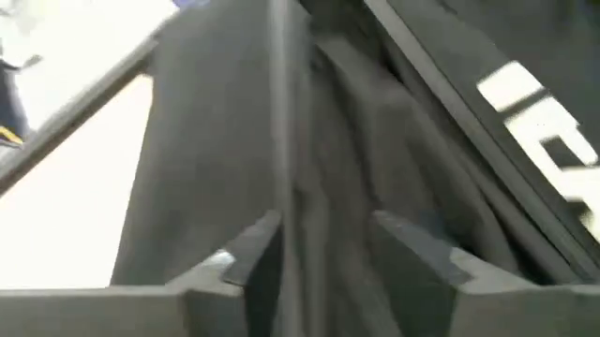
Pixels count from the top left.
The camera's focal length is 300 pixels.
Given the surface at (314, 23) and the surface at (100, 152), return the one closer to the camera.
Answer: the surface at (314, 23)
closer to camera: the surface at (412, 182) or the surface at (57, 152)?
Answer: the surface at (412, 182)
How far does the camera sit from the surface at (148, 200)?
Answer: 21.6 cm
Find the real distance, not the image one, between the surface at (412, 182) and the surface at (314, 23).
Answer: 14.3 cm
Give the depth of the surface at (551, 84) relative to the camera.
Answer: 19.0 cm
Estimate how far from the lens the surface at (492, 68) is.
Answer: 19.0 cm
Estimate, in the real 3D scene, the distance from the surface at (551, 84) to the surface at (57, 152).
Answer: 42.4 cm
